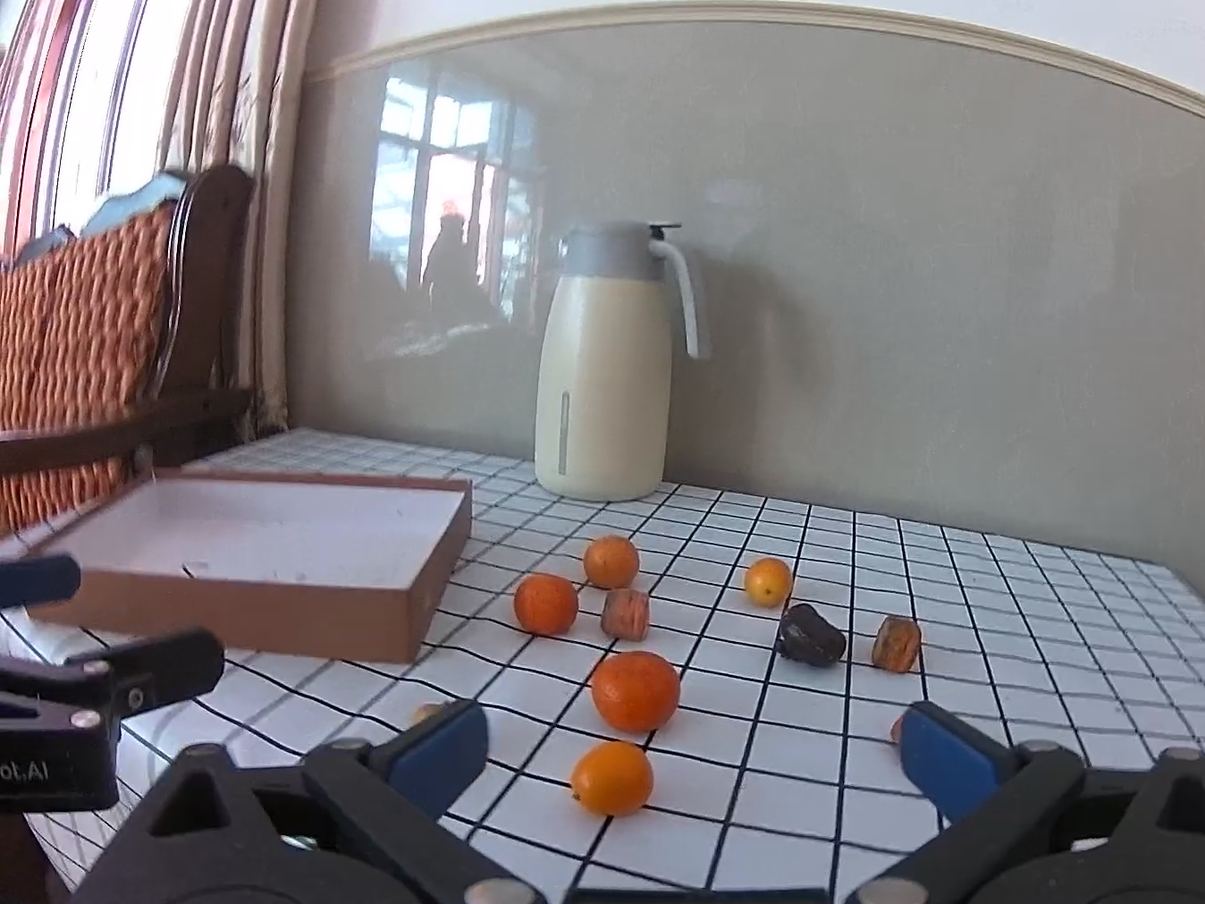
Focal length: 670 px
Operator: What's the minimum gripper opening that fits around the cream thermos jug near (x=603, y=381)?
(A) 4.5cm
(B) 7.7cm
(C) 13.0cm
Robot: (C)
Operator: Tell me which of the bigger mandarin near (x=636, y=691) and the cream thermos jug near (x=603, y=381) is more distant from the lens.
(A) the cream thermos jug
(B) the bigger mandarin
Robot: (A)
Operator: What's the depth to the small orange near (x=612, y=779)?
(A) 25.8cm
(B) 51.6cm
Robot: (A)
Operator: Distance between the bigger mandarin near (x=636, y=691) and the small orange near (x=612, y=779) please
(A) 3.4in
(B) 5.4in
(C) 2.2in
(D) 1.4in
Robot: (C)
